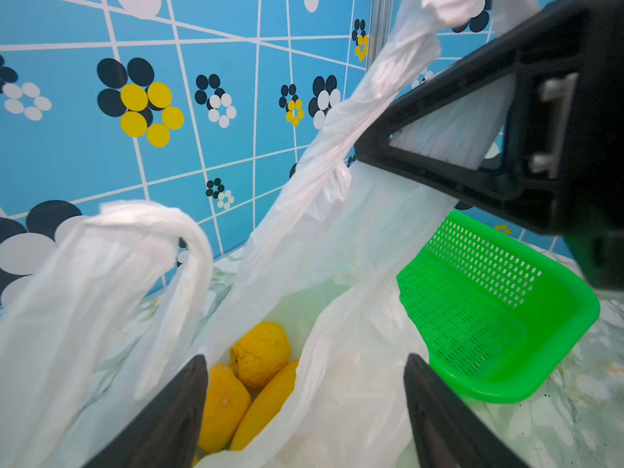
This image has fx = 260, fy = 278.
Input: Camera distance of point x=204, y=390?
Output: roughly 3.6 in
Input: Camera-to-point x=240, y=143 range?
Output: roughly 19.4 in
Input: Depth reading at point x=521, y=98?
Output: roughly 3.4 in
Input: Can you measure point x=338, y=48 to point x=556, y=435?
Output: roughly 27.1 in
Input: Note to self: check how much farther point x=556, y=435 is from the camera than point x=333, y=179.
Output: roughly 7.5 in
Input: Point x=338, y=48 is how far from the camera?
Output: roughly 22.7 in
Input: What's the depth of point x=602, y=424 in this frame?
Output: roughly 12.3 in
